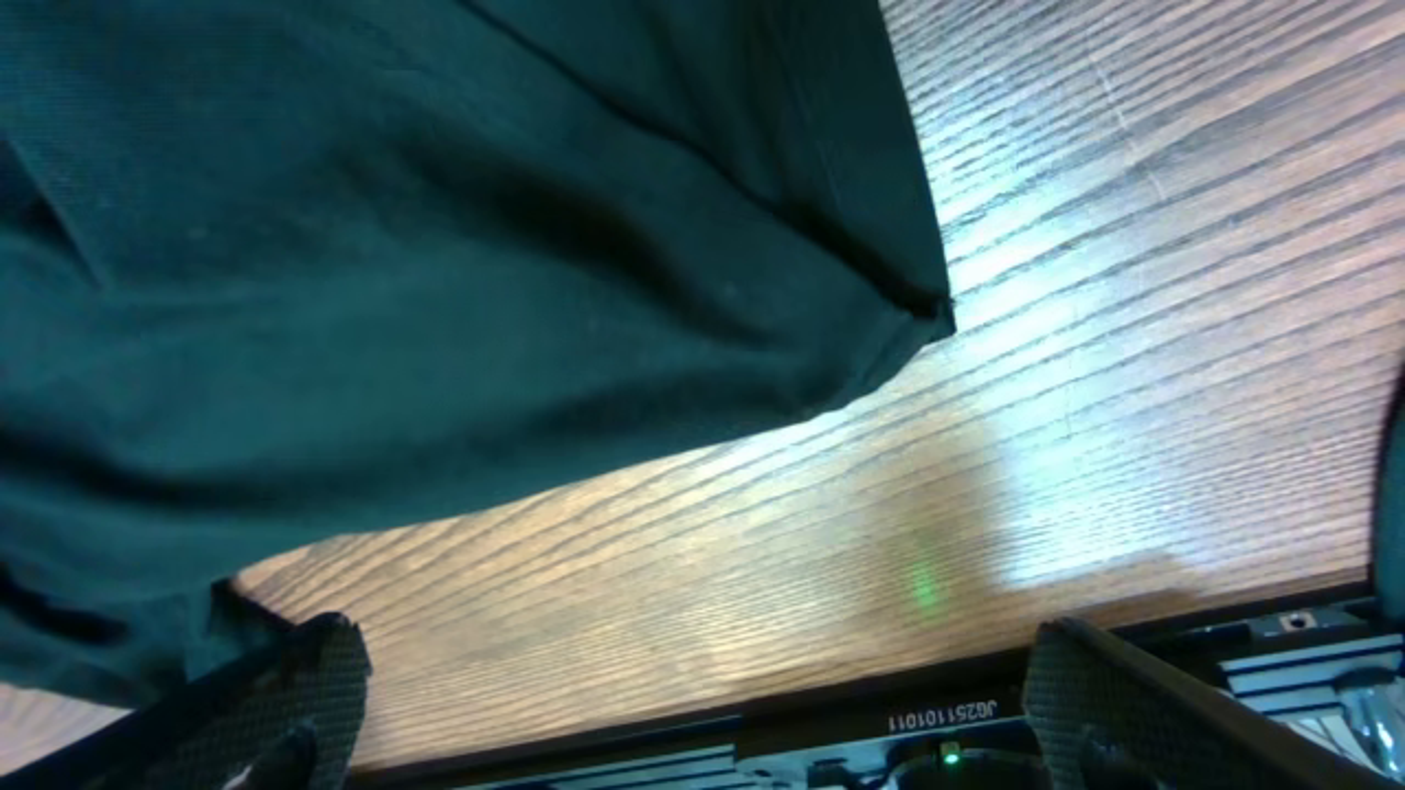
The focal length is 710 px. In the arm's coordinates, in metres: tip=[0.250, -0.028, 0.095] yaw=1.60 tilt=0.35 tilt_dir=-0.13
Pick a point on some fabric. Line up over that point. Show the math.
Fabric: pixel (451, 253)
Going straight down, the gripper lands at: (722, 251)
Gap right in the image ≈ -0.062 m
Gap up in the image ≈ 0.000 m
Image right, in the arm's axes = (cos(yaw), sin(yaw)) = (cos(1.60), sin(1.60)) = (-0.029, 1.000)
Image up, in the arm's axes = (-sin(yaw), cos(yaw)) = (-1.000, -0.029)
Move = gap right * image right + gap up * image up = -0.062 * (-0.029, 1.000) + 0.000 * (-1.000, -0.029) = (0.002, -0.062) m
Target = tip + move = (0.250, -0.028) + (0.002, -0.062) = (0.252, -0.090) m
Length of the move = sqrt(0.002^2 + (-0.062)^2) = 0.062 m
Lined up before the move (within 0.02 m)? 0.062 >= 0.02, so no
